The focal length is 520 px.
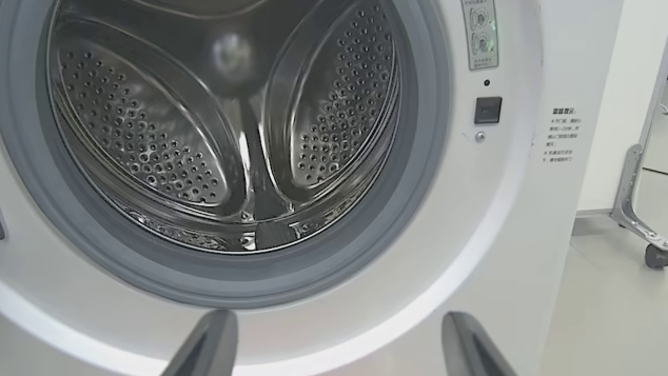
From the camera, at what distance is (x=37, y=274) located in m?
0.407

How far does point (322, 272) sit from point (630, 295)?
81.5cm

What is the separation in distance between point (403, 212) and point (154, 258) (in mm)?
210

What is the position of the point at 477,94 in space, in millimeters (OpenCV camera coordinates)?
(113, -72, 413)

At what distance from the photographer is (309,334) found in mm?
473

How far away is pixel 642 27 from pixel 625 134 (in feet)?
0.738

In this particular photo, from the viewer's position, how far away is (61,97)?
15.18 inches

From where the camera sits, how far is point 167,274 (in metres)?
0.431

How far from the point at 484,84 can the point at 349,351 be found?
262 mm

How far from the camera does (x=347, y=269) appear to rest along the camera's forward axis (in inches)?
17.67

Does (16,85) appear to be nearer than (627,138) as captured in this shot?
Yes

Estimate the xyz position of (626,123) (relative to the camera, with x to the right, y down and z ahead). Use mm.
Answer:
(635, -138, 1124)

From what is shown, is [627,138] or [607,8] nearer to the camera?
[607,8]

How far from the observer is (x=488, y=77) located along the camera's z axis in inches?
16.08

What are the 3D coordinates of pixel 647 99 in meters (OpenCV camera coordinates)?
(0.668, -0.188, 1.104)

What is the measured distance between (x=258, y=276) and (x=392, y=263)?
119 millimetres

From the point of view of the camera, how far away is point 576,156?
1.405ft

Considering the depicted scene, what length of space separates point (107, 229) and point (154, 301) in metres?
0.074

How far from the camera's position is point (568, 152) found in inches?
16.76

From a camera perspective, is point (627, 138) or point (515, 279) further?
point (627, 138)

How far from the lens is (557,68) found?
1.298 ft
